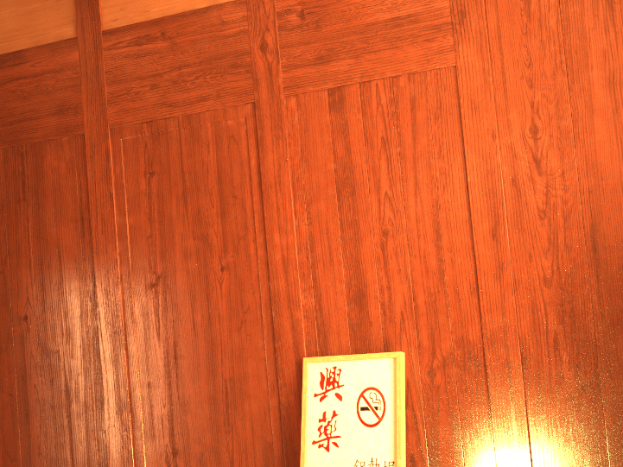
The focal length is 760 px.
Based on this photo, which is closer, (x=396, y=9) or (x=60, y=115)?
(x=396, y=9)

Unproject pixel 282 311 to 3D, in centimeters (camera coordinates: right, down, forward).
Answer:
(-11, 30, 295)

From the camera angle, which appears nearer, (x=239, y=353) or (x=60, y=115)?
(x=239, y=353)

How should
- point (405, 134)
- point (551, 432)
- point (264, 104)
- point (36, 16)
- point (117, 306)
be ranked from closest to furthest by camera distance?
point (551, 432) < point (405, 134) < point (264, 104) < point (117, 306) < point (36, 16)

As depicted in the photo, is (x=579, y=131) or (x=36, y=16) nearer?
(x=579, y=131)

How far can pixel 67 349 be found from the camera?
336 cm

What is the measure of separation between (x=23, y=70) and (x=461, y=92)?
197 cm

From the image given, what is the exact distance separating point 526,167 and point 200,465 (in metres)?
1.72

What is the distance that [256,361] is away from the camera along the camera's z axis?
3.00 metres

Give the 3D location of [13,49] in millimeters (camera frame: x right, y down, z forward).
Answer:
(-1300, -807, 3549)

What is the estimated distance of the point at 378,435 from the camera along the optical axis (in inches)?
105

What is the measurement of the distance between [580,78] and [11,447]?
9.19 ft

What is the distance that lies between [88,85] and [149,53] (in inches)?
12.4

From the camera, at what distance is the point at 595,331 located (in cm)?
248

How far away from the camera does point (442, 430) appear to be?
268 cm

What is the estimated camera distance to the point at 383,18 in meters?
2.83

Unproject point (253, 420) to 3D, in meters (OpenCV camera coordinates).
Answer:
(-0.22, 0.73, 2.99)

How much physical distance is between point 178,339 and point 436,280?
110 cm

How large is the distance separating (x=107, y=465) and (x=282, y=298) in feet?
3.48

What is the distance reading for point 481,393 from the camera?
2.63 metres

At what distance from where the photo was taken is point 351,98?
9.45 feet

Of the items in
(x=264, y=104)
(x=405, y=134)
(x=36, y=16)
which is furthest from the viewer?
(x=36, y=16)

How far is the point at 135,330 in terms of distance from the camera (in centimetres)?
323
